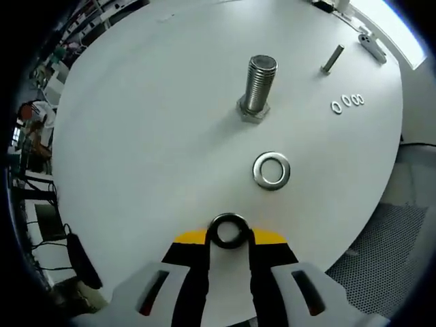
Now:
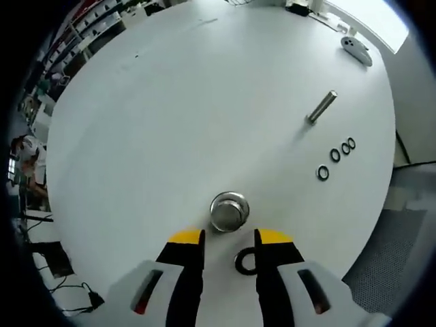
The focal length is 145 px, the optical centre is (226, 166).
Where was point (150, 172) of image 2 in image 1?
[180, 81]
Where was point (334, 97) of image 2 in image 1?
[342, 49]
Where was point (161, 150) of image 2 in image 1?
[194, 66]
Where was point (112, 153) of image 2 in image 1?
[141, 73]
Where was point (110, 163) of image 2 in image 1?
[137, 80]
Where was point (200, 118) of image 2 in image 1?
[233, 50]
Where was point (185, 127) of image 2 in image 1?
[219, 54]
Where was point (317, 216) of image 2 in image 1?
[335, 143]
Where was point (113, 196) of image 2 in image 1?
[131, 105]
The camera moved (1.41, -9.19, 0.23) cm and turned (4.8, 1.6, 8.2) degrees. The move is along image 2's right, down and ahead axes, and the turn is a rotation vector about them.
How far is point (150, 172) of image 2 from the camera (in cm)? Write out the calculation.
Same point in image 1: (180, 81)
Lens distortion: too large to triangulate
Depth ≈ 15.6 cm
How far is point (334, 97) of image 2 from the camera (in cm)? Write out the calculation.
Same point in image 1: (342, 49)
Lens distortion: too large to triangulate
Depth ≈ 10.3 cm
